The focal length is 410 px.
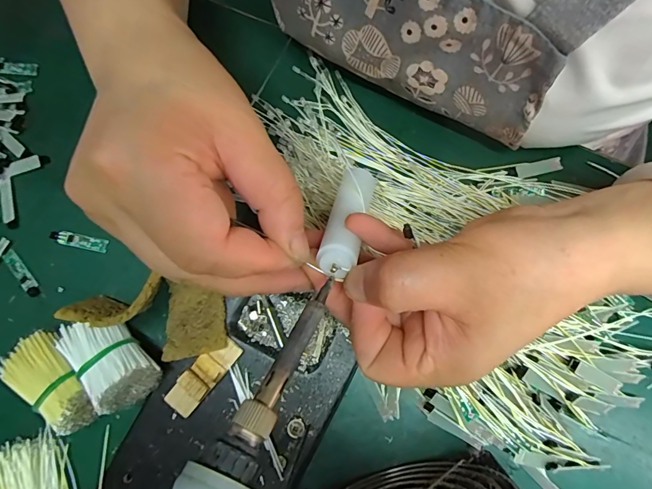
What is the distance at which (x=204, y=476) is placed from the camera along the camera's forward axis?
0.118m

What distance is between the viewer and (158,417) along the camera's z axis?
0.248 metres

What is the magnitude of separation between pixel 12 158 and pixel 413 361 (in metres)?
0.301

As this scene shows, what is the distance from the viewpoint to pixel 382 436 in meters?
0.243

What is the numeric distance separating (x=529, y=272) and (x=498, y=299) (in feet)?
0.049

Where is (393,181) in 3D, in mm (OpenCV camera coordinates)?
(45, -42, 264)

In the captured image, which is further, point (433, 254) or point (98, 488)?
point (98, 488)

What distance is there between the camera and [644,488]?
220mm

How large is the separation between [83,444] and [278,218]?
20.8cm

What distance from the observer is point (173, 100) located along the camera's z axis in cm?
14.1

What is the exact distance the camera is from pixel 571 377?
21.5 cm

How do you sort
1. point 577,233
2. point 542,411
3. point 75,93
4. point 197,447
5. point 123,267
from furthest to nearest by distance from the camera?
point 75,93, point 123,267, point 197,447, point 542,411, point 577,233

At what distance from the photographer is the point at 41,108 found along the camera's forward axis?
12.14 inches

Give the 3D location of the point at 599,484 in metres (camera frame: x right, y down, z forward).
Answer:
(0.161, 0.141, 0.226)

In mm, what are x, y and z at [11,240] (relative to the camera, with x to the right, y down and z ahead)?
(-207, -3, 289)

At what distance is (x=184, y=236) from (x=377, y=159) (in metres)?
0.164

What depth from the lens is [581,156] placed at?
0.823 ft

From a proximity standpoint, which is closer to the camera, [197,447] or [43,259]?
[197,447]

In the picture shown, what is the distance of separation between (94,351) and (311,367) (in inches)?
4.72

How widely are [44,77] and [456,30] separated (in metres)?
0.292

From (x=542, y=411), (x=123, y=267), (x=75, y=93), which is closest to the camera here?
(x=542, y=411)

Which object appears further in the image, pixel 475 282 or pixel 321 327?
pixel 321 327

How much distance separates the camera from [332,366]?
24.1 cm
